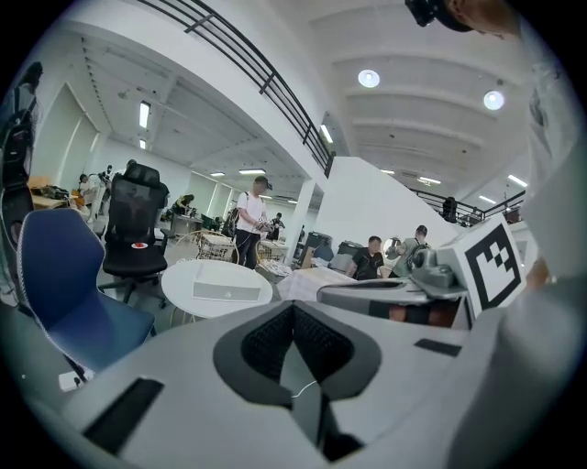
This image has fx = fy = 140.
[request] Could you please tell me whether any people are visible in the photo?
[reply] Yes, several people.
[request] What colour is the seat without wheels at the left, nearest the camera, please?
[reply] Blue.
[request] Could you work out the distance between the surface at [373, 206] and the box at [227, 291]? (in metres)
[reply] 3.99 m
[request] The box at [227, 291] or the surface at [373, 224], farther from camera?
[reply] the surface at [373, 224]
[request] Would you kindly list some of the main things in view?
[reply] Chairs, a round table, people, railings, ceiling lights and a gripper.
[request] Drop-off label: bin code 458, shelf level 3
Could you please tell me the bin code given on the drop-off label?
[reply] The bin code is 458.
